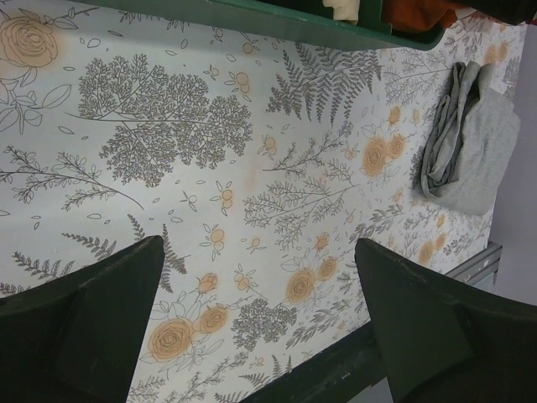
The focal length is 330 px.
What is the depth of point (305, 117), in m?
0.31
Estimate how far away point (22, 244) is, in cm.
20.6
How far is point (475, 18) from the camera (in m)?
0.44
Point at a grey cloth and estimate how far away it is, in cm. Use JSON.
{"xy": [476, 126], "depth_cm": 43.6}
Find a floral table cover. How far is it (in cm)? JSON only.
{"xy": [260, 151], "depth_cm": 29.2}
